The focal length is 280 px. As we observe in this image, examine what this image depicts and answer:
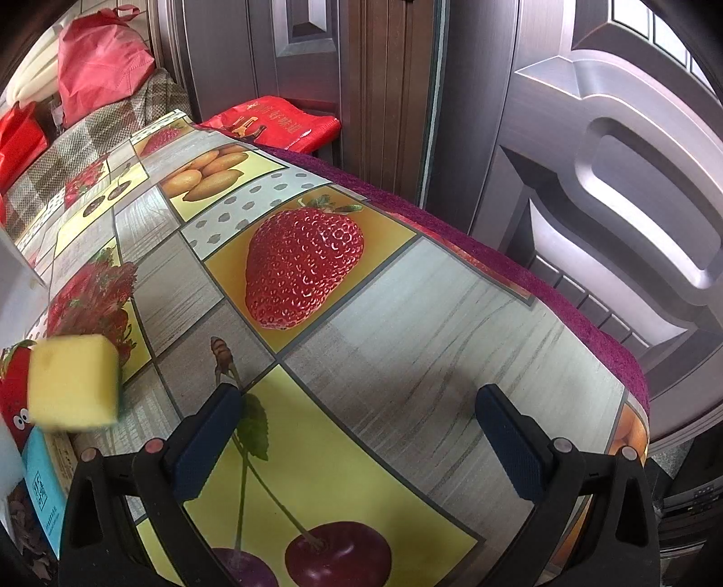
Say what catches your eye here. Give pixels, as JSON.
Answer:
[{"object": "yellow sponge", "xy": [72, 381]}, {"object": "blue pack", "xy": [43, 491]}, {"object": "red toy", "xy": [13, 388]}]

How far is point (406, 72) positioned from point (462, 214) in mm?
270

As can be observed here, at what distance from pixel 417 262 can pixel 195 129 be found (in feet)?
1.358

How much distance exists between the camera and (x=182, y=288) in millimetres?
139

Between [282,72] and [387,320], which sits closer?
[387,320]

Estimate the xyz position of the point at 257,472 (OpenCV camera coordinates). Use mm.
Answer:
(-40, 66, 90)

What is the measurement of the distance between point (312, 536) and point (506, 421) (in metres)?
0.082

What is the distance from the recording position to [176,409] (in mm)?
102

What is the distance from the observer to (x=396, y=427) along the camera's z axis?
100 mm

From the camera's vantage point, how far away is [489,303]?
12.4 centimetres

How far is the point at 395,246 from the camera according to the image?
0.145m

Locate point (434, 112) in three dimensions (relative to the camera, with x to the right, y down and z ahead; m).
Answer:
(0.082, -0.210, 0.242)

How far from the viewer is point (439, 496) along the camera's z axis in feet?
0.278

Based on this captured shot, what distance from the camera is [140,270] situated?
14.9 centimetres

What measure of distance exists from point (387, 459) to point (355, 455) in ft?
0.039

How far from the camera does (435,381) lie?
0.108 m

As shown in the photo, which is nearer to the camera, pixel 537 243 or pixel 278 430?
pixel 278 430
